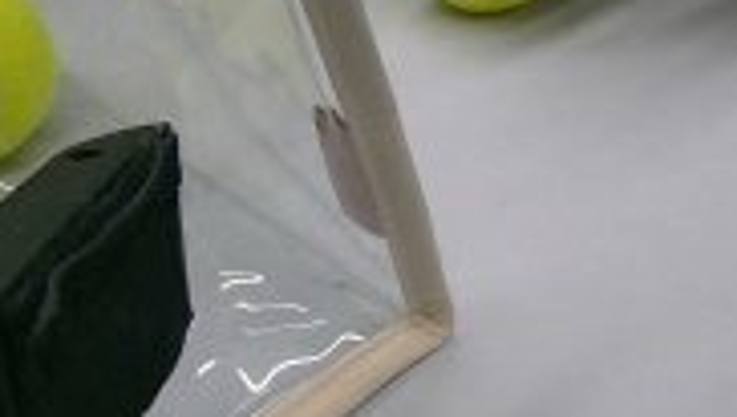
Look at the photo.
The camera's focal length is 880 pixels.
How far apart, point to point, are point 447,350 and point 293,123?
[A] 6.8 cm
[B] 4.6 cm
A
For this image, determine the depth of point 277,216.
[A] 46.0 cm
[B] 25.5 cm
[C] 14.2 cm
B
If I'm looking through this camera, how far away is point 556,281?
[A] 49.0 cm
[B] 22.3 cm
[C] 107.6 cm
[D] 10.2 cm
B
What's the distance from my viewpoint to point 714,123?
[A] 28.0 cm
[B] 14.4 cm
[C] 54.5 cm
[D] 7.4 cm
A
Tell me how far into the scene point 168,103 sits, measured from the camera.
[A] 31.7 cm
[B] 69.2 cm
A
